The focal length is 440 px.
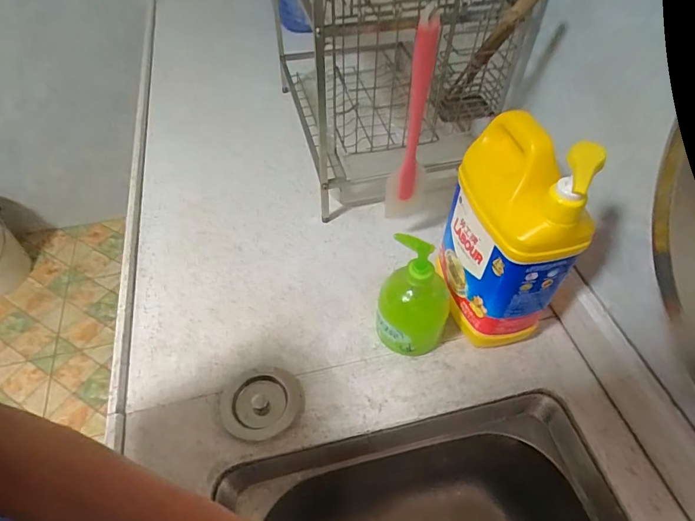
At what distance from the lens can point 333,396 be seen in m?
0.513

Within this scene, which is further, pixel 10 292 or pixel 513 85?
pixel 10 292

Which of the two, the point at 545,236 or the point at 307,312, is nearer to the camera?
the point at 545,236

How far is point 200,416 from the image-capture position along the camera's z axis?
50.0cm

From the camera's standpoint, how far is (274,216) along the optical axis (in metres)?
0.710

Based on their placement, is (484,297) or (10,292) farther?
(10,292)

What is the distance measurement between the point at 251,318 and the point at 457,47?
430mm

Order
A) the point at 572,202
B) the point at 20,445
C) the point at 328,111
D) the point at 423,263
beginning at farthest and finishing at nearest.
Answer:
the point at 328,111, the point at 423,263, the point at 572,202, the point at 20,445

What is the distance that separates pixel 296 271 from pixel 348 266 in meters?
0.076

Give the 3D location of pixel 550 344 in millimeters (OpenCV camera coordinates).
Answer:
(258, 106, 560)

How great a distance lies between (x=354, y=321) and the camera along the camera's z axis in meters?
0.579

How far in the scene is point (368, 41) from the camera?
528 mm

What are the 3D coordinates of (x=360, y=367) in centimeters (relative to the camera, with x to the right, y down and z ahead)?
(1.5, 13.0, 53.8)

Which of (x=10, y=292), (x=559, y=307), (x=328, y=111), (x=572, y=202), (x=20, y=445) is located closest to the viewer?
(x=20, y=445)

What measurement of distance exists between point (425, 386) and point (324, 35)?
415mm

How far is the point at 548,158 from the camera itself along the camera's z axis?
0.407m

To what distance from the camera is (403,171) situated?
0.562 m

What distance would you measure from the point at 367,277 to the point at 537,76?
0.344 meters

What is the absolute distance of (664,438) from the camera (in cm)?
45.5

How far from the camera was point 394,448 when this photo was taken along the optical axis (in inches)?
20.22

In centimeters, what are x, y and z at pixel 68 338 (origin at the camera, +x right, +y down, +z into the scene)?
(-94.0, 26.1, 148.9)

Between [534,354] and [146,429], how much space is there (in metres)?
0.467

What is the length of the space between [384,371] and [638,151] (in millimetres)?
360
